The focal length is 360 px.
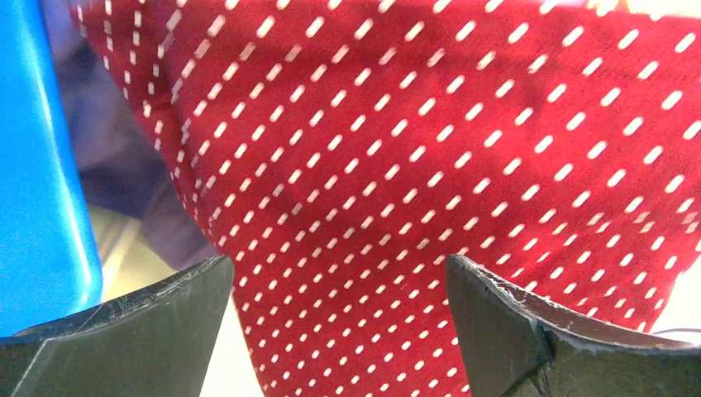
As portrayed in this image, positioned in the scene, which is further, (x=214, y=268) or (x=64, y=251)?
(x=64, y=251)

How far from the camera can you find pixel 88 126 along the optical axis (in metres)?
0.29

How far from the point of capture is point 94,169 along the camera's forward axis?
1.059 feet

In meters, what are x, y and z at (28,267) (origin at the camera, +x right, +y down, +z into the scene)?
(-0.230, 0.046, 0.247)

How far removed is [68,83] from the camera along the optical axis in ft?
0.87

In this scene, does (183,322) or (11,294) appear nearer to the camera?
(183,322)

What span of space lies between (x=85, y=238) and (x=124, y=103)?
0.380ft

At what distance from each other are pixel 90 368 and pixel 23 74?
0.28 metres

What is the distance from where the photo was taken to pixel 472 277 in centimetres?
11.4

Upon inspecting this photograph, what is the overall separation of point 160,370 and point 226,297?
4.8 centimetres

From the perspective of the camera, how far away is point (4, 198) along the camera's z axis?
252mm

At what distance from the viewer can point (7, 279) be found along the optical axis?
250 mm

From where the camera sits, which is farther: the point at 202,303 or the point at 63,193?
the point at 63,193

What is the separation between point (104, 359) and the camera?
0.237ft

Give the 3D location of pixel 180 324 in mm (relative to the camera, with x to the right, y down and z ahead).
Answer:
(-52, 36, 104)

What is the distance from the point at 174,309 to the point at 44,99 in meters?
0.24

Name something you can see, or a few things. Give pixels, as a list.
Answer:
- skirt (413, 165)

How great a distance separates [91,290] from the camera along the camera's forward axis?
9.47 inches
